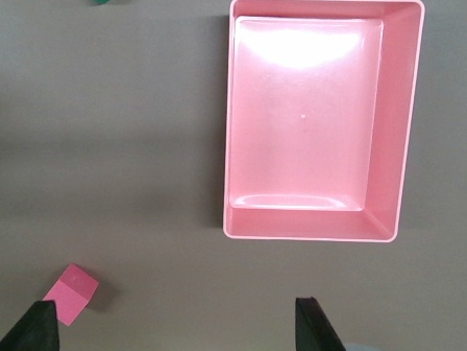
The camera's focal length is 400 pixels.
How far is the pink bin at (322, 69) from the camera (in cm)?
56.0
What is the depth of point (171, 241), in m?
0.68
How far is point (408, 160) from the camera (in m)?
0.63
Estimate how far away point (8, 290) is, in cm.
70.8
